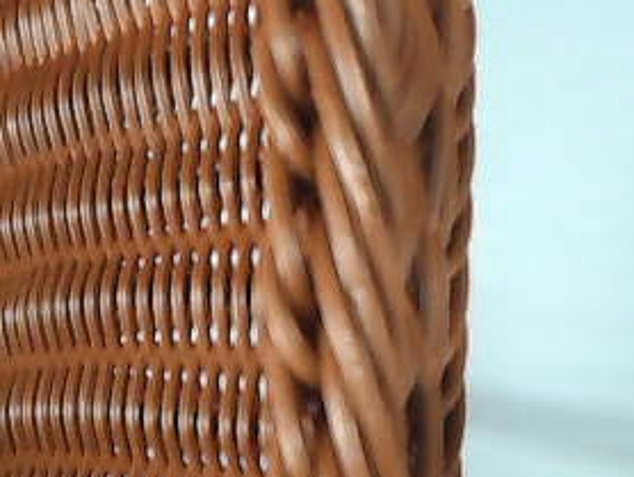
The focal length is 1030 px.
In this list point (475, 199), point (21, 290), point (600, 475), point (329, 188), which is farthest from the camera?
point (475, 199)

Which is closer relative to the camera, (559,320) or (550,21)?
(559,320)

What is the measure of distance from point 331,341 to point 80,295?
0.424 feet

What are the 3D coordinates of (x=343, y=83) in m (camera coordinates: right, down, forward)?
(0.003, -0.016, 0.108)

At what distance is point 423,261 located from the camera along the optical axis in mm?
116

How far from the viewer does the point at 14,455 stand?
230 mm

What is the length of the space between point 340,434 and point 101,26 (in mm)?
149

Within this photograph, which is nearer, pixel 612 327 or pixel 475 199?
pixel 612 327

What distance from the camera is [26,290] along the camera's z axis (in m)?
0.235

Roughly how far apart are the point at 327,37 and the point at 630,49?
20.6cm

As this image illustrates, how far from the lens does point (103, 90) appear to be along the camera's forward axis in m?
0.227

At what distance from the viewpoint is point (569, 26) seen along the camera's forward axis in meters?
0.307

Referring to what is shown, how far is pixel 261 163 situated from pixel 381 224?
9.4cm

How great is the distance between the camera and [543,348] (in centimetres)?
27.9

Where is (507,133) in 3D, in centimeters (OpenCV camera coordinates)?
(5.6, -3.1, 30.8)

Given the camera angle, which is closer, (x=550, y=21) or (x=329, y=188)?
(x=329, y=188)

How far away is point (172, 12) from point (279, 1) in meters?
0.108

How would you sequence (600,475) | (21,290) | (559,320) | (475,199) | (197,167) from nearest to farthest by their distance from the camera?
(197,167) → (21,290) → (600,475) → (559,320) → (475,199)

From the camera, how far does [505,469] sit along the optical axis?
10.83 inches

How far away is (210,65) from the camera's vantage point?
20.8 cm

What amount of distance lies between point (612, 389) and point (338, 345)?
0.587 ft

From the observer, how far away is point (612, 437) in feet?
0.853

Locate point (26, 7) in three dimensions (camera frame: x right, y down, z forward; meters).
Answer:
(-0.066, -0.052, 0.245)
